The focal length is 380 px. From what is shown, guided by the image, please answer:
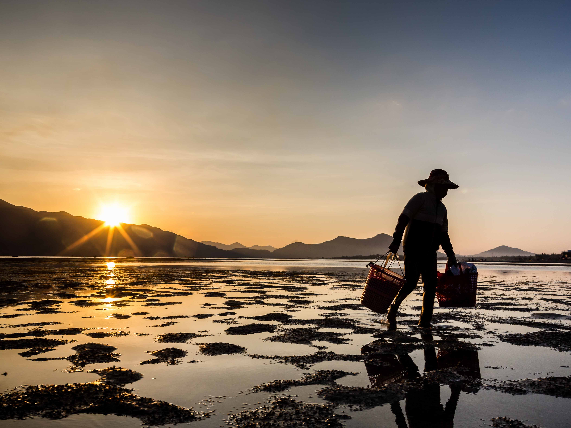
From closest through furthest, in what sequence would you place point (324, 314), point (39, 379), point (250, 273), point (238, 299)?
point (39, 379), point (324, 314), point (238, 299), point (250, 273)

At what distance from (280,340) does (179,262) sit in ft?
179

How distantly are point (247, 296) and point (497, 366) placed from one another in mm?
8235

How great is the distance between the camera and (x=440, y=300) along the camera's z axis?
285 inches

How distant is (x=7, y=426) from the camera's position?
257 centimetres

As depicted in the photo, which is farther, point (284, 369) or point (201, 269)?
point (201, 269)

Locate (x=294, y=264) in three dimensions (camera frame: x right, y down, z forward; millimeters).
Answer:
(1241, 7068, 53013)

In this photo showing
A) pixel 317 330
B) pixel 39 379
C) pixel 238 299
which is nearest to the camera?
pixel 39 379

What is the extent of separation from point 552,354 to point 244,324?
179 inches

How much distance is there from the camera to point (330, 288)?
562 inches

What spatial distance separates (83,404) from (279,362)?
1.96m

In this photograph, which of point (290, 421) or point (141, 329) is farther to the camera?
point (141, 329)

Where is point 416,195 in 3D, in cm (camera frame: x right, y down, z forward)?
(221, -31, 636)

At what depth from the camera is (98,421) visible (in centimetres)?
270

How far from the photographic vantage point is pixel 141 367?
4080 mm

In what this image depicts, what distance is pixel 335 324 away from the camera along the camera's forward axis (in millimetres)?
6693

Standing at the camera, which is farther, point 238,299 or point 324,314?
point 238,299

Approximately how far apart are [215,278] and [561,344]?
661 inches

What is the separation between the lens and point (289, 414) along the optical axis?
2747 mm

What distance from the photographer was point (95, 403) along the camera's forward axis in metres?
3.03

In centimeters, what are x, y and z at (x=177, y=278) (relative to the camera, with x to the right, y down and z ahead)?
(-555, 336, 1990)

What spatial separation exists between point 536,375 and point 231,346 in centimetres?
348

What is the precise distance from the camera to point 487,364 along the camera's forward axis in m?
4.13
